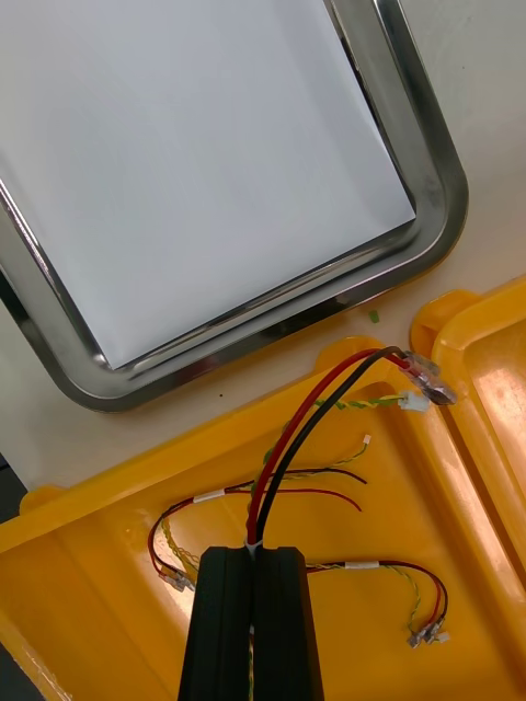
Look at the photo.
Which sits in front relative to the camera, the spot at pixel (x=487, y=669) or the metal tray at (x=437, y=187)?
metal tray at (x=437, y=187)
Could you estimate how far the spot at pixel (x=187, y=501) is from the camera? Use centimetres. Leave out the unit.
30.7
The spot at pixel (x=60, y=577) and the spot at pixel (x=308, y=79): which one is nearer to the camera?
spot at pixel (x=308, y=79)
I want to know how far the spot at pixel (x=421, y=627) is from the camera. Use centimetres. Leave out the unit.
31.9
